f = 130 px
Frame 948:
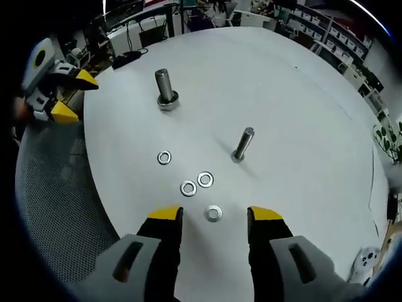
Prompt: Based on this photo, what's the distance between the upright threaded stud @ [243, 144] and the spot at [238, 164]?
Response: 0.039 m

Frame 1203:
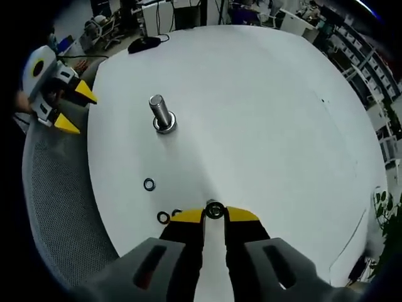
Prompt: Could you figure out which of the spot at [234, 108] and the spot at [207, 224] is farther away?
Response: the spot at [234, 108]

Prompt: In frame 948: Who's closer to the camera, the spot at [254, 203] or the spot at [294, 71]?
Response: the spot at [254, 203]

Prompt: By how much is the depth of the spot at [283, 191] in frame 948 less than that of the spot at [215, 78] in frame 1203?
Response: 0.103 m

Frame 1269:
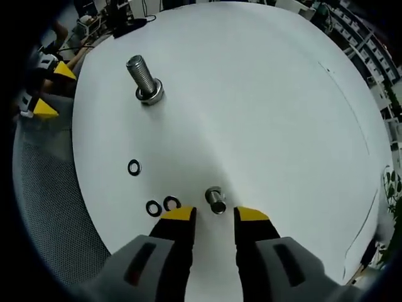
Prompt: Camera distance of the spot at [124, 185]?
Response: 0.135 m

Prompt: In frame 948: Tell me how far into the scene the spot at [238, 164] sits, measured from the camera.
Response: 0.164 m

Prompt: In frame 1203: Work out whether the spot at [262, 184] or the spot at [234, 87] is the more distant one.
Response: the spot at [234, 87]

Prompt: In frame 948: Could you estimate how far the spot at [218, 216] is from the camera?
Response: 0.137 m

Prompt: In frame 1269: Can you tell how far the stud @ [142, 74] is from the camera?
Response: 0.110 m

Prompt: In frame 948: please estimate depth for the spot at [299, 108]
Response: 0.215 m

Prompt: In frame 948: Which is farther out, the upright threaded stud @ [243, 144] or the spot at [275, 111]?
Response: the spot at [275, 111]

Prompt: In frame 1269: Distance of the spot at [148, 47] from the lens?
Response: 0.189 m

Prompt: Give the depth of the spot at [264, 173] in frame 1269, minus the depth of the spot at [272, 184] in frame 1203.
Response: -0.046 m

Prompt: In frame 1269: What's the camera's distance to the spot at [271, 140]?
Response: 0.149 m

